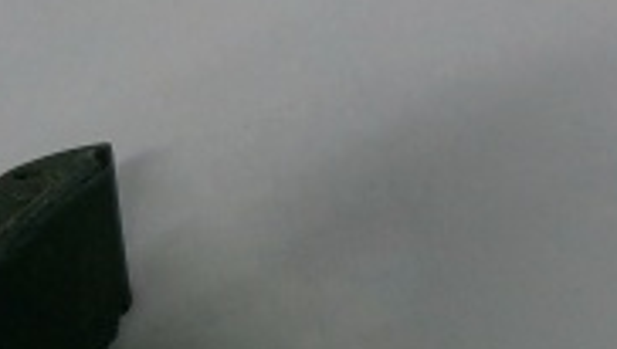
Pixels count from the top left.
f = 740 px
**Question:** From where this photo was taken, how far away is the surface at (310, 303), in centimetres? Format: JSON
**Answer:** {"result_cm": 10.4}

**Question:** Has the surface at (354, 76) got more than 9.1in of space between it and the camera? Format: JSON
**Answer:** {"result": false}

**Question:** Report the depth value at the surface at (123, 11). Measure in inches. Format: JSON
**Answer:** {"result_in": 5.0}

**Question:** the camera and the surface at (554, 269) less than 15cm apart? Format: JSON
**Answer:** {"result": true}

